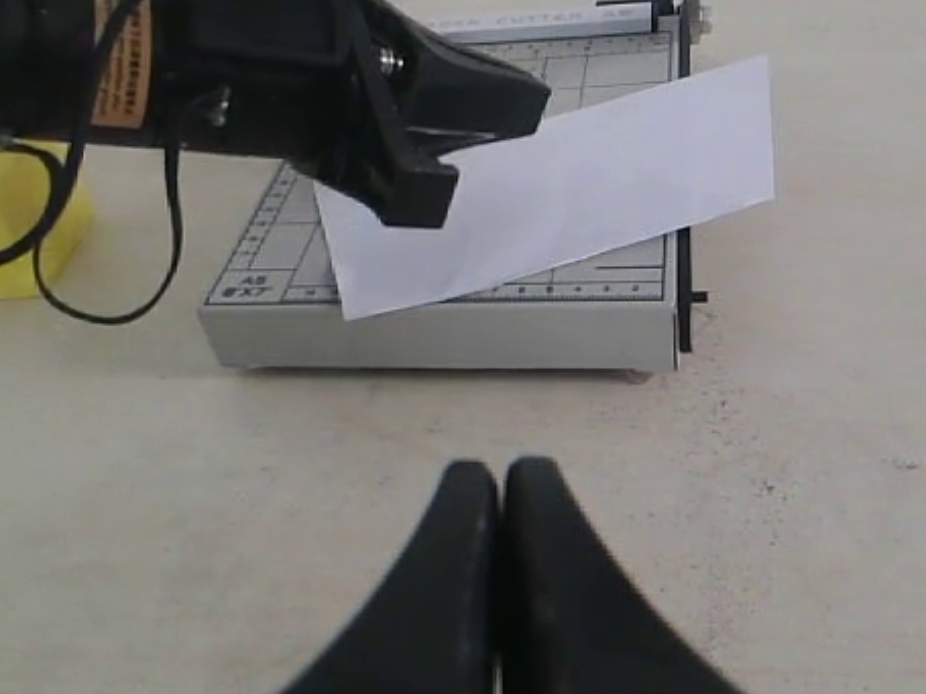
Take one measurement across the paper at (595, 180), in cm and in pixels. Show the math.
True size ≈ 18.3 cm
Opposite edges: (331, 258), (773, 128)
Apparent size = √((773 - 331)² + (258 - 128)²) = 461 px
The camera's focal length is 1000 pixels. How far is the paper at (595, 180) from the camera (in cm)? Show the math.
Depth = focal length × true size / apparent size = 1000 × 18.3 / 461 = 39.7 cm
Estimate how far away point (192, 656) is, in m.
0.304
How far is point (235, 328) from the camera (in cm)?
37.7
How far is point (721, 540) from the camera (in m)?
0.309
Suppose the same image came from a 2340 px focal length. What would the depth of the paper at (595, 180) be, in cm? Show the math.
Depth = focal length × true size / apparent size = 2340 × 18.3 / 461 = 92.9 cm
